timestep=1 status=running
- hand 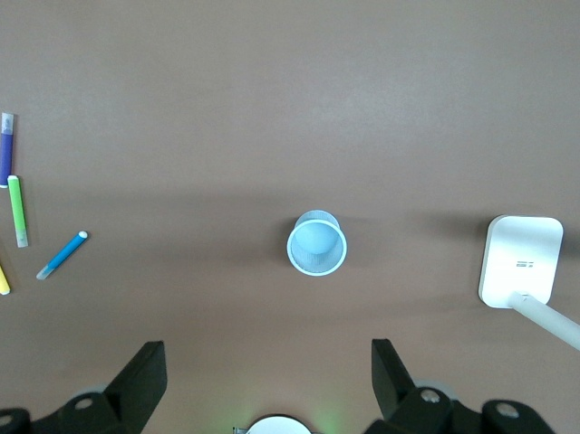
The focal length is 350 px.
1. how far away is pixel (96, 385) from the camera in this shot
713 mm
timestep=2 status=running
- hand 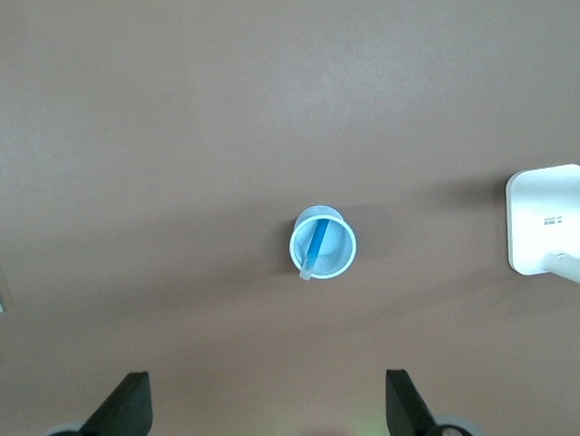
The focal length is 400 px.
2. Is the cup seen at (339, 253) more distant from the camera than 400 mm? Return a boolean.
True
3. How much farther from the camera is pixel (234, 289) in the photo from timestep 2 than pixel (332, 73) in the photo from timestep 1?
88 mm
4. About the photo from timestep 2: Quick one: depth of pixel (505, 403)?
695 mm
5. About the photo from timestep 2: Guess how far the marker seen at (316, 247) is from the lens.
574 mm
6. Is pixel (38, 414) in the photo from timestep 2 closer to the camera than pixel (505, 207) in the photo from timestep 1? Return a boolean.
False
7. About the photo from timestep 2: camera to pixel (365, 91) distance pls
594 mm
